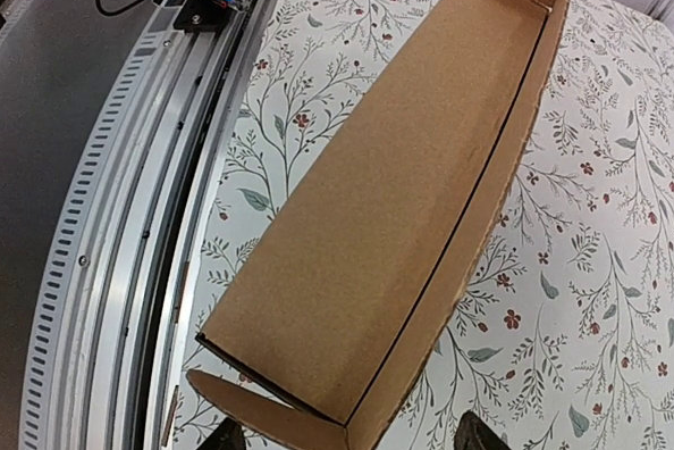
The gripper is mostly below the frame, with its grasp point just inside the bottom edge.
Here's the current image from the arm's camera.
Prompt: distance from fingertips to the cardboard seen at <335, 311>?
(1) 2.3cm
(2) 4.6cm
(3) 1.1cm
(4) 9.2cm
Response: 2

